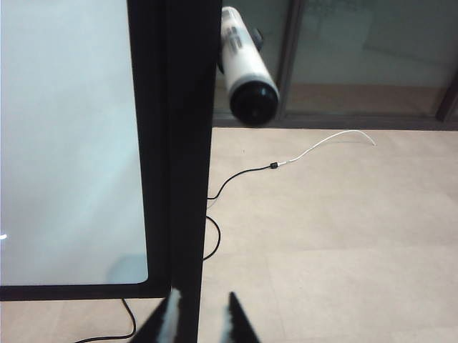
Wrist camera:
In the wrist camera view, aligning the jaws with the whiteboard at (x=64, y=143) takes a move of 7cm left and 1cm up.
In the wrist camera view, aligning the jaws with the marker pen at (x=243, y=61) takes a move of 1cm right and 6cm up.
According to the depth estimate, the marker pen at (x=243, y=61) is 11cm from the camera.
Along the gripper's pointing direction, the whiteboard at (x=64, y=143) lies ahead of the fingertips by 8cm.
